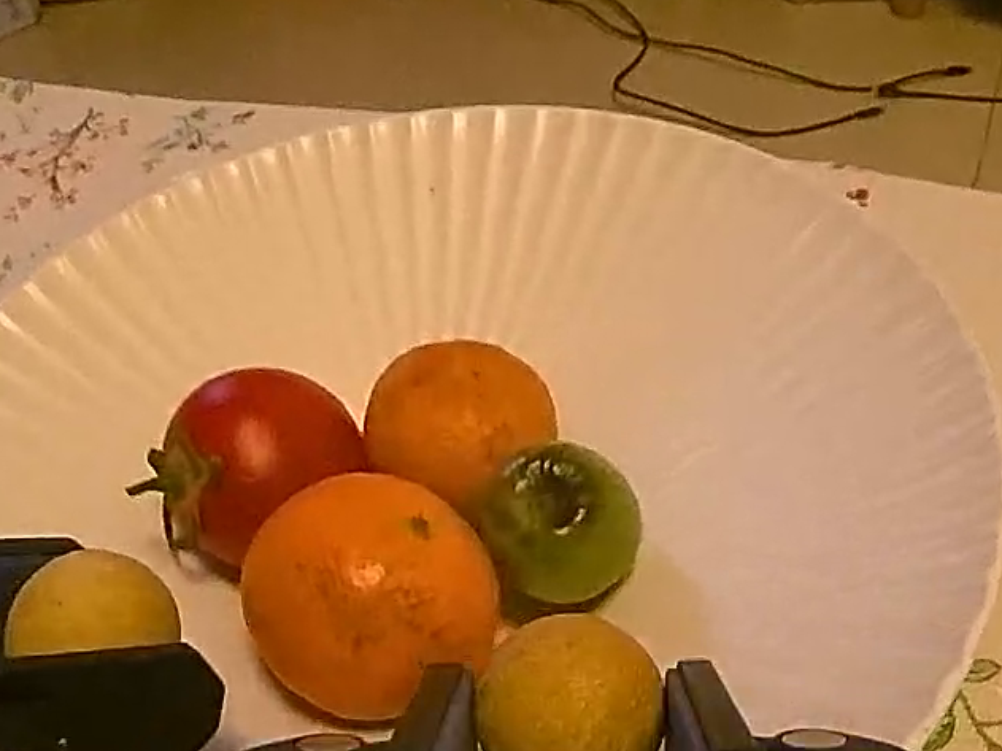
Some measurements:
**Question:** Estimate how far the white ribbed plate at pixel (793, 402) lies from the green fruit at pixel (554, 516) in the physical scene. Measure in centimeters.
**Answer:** 5.6 centimeters

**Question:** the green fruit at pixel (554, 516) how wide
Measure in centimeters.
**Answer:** 2.5 centimeters

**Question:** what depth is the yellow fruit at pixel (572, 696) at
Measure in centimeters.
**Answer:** 14.1 centimeters

